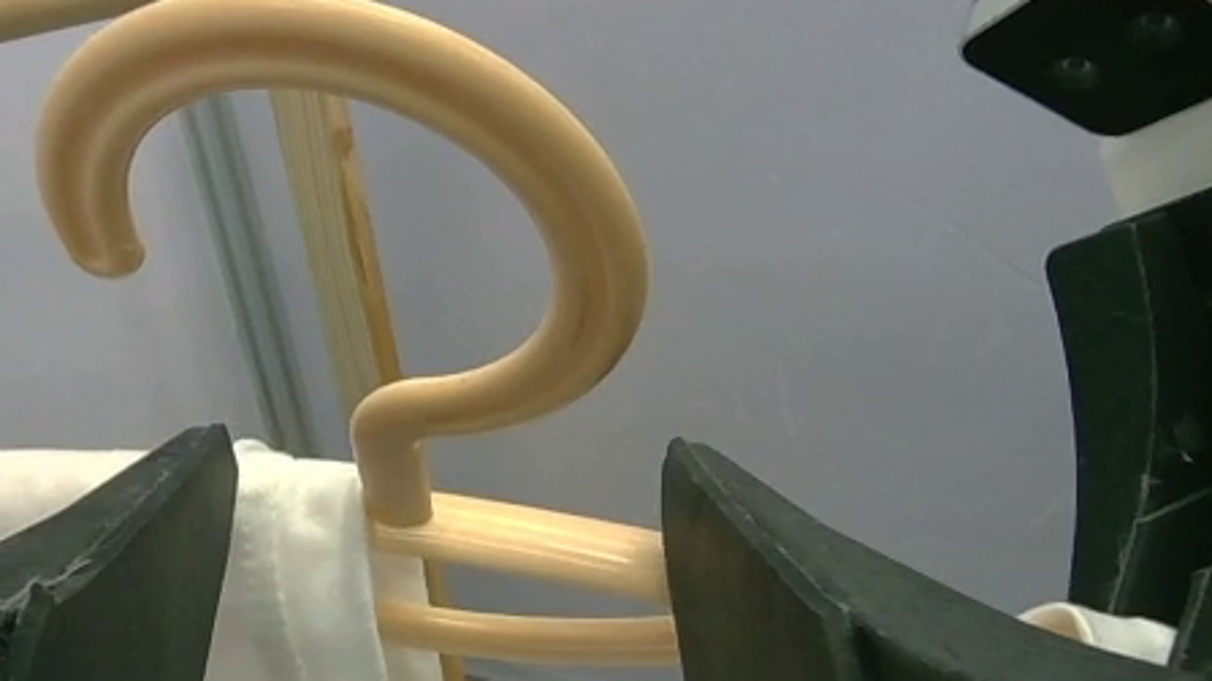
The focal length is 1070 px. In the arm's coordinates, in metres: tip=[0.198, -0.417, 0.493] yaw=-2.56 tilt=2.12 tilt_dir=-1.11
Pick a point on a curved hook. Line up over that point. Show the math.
Curved hook: pixel (174, 52)
Going straight down, the gripper lands at: (458, 519)
Error right in the image ≈ -0.015 m
Error up in the image ≈ -0.033 m (measured parallel to the ground, though from here the point appears above the landing spot)
Image right, in the arm's axes = (cos(yaw), sin(yaw)) = (cos(-2.56), sin(-2.56)) = (-0.836, -0.549)
Image up, in the arm's axes = (-sin(yaw), cos(yaw)) = (0.549, -0.836)
Move = error right × image right + error up × image up = -0.015 × (-0.836, -0.549) + (-0.033) × (0.549, -0.836) = (-0.006, 0.036) m
Target = tip + move = (0.198, -0.417) + (-0.006, 0.036) = (0.192, -0.381) m
Distance to move = √((-0.006)² + 0.036²) = 0.036 m
Lined up before moving (within 0.02 m)? 0.036 ≥ 0.02, so no
